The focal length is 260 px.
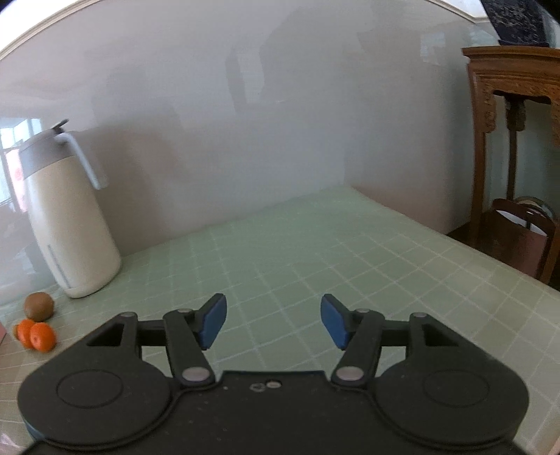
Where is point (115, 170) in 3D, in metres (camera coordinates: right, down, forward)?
(-0.281, -0.121, 0.390)

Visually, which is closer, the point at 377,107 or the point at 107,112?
the point at 107,112

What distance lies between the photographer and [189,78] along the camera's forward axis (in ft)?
1.230

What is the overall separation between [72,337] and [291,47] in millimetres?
592

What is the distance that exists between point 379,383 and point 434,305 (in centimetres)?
18.5

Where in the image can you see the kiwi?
(39, 306)

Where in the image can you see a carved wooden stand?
(512, 148)

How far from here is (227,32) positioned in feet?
1.176

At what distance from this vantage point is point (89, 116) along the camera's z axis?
337mm

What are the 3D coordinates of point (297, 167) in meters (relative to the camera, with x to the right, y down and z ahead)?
(0.044, -0.138, 0.495)

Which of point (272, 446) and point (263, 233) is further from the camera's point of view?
point (263, 233)

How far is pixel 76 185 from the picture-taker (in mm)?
294

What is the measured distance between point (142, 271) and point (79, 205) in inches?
5.60

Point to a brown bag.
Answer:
[518, 242]

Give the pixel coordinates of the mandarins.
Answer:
[37, 335]

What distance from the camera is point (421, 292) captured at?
0.213 metres

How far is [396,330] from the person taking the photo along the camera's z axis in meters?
0.082

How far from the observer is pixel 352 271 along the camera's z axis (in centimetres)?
26.9

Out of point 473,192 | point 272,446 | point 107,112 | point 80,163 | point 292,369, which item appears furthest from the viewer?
point 473,192

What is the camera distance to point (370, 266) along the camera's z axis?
0.270 metres

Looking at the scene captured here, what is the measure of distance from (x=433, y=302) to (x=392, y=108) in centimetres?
49.7
